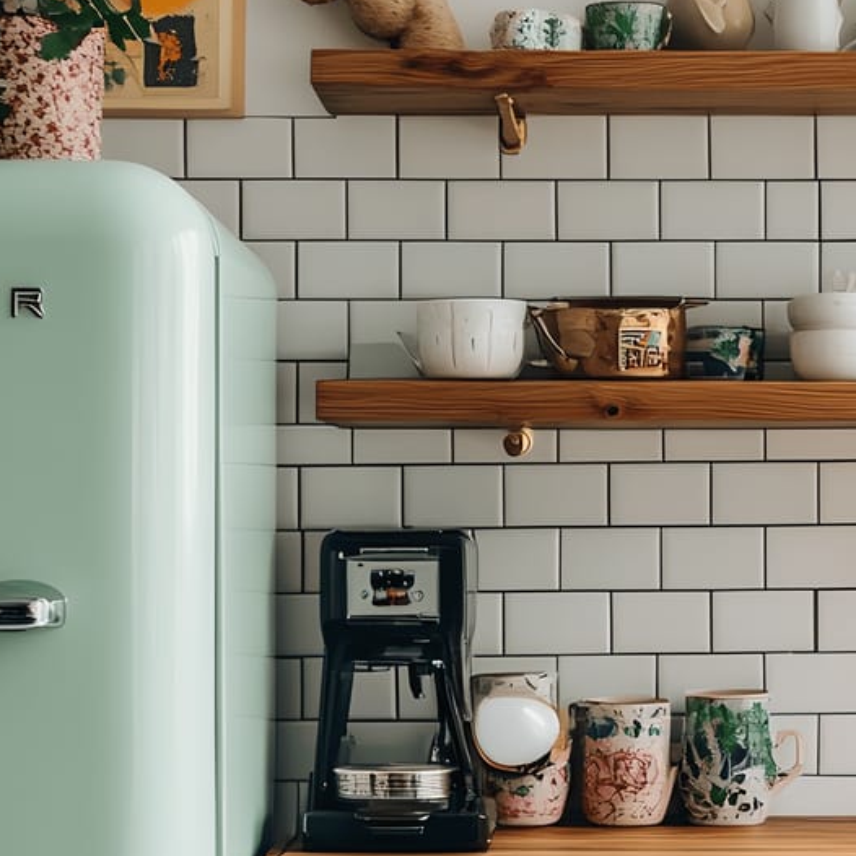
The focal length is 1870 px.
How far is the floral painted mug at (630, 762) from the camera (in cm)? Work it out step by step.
Opposite edges: (623, 698), (623, 828)
Physical size ~ 16.8 cm
Size in the image = 828 - 698 = 130 px
Depth = focal length * physical size / size in the image = 1870 * 16.8 / 130 = 241.7 cm
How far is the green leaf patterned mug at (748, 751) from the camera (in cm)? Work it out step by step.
Opposite edges: (741, 690), (741, 826)
Physical size ~ 17.7 cm
Size in the image = 826 - 690 = 136 px
Depth = focal length * physical size / size in the image = 1870 * 17.7 / 136 = 243.4 cm
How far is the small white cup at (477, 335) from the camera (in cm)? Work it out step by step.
Opposite edges: (414, 339), (525, 339)
Physical size ~ 14.1 cm
Size in the image = 525 - 414 = 111 px
Depth = focal length * physical size / size in the image = 1870 * 14.1 / 111 = 237.5 cm
